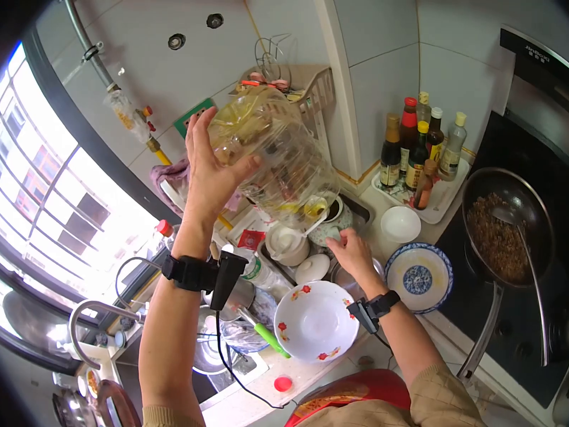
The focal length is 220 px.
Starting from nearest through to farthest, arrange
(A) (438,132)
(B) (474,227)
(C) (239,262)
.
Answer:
(C) (239,262) → (B) (474,227) → (A) (438,132)

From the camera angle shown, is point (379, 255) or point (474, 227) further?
point (379, 255)

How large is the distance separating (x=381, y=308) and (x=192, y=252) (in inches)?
11.72

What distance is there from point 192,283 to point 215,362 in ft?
1.993

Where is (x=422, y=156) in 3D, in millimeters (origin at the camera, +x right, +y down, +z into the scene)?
(372, -160, 496)

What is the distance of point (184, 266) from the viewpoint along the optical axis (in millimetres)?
210

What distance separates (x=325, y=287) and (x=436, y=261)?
295mm

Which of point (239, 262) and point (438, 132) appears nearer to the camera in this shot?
point (239, 262)

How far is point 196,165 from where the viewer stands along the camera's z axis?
241 mm

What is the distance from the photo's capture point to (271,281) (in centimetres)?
59.1

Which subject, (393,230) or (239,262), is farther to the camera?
(393,230)

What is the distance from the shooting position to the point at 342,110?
0.456 metres

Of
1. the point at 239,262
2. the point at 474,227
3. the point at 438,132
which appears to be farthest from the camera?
the point at 438,132

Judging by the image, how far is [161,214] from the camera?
0.557m

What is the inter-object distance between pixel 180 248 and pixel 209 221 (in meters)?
0.045

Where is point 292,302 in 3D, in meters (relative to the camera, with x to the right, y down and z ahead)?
(0.018, 0.217, 0.505)

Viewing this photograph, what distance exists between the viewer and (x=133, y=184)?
534mm

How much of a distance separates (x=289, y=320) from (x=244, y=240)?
0.297 metres

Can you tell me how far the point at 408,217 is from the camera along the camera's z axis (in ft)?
1.672

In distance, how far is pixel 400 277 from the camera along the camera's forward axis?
481mm

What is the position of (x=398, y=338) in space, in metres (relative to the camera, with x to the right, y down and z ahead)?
(0.179, 0.201, 0.274)

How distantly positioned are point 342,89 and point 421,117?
1.231 feet

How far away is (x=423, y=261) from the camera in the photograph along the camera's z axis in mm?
471
